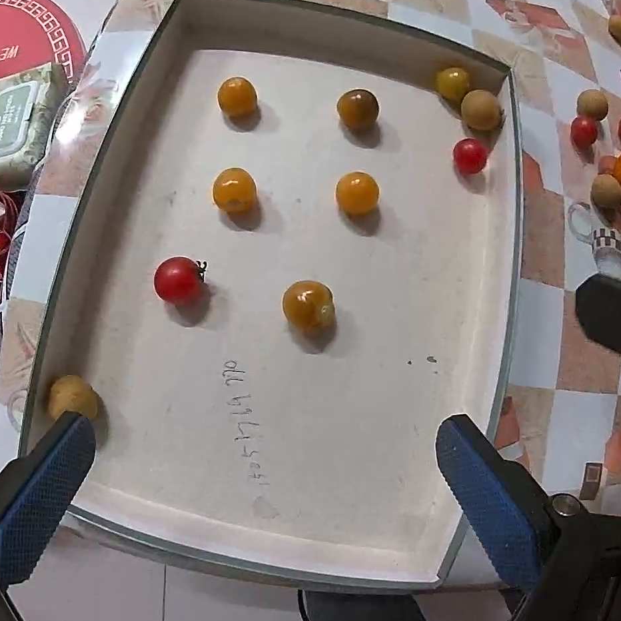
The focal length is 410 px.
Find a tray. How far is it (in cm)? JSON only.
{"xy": [158, 45], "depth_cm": 19.6}
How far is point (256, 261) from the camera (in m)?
0.200
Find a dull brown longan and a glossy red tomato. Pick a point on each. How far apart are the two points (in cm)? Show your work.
Dull brown longan: at (481, 109), depth ~ 19.5 cm
Glossy red tomato: at (180, 279), depth ~ 18.0 cm
Gap in the image plane ~ 19.1 cm
Depth gap = 19.5 - 18.0 = 1.5 cm
Total distance = sqrt(gap in the image plane**2 + depth gap**2) = sqrt(19.1**2 + 1.5**2) = 19.2 cm
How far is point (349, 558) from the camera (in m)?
0.173
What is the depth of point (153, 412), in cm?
19.0
